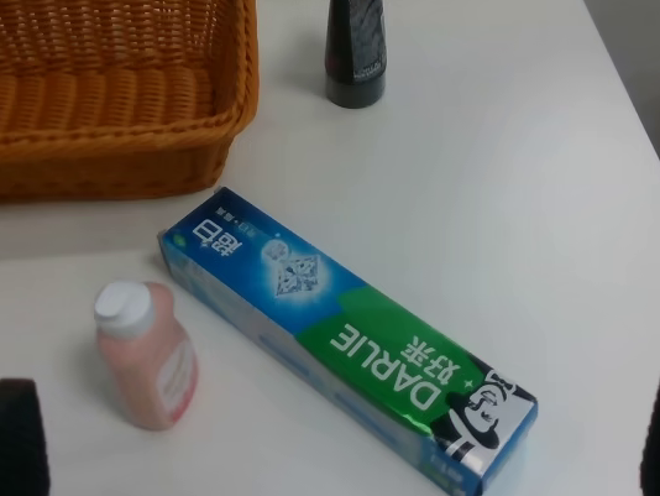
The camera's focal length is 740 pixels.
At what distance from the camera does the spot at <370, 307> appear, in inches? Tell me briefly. Seen from the camera, the spot at <370, 307> lies at a depth of 16.8 inches.
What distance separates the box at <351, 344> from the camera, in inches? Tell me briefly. The box at <351, 344> appears at a camera distance of 16.2 inches.
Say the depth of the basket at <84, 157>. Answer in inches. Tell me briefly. From the lens, the basket at <84, 157> is about 18.2 inches away.
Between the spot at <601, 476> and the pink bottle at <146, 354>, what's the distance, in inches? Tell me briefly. Going straight from the spot at <601, 476> to the pink bottle at <146, 354> covers 9.9 inches.
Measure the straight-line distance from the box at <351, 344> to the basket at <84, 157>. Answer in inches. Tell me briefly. The 3D distance between the box at <351, 344> and the basket at <84, 157> comes to 8.0 inches.
